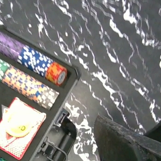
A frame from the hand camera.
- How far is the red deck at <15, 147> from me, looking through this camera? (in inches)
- 13 in
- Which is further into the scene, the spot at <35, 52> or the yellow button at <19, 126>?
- the spot at <35, 52>
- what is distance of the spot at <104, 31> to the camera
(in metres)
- 0.52 m
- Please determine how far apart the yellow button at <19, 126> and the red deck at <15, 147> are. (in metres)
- 0.04 m
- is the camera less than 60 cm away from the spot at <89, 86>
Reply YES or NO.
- YES
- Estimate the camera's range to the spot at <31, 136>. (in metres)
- 0.33 m
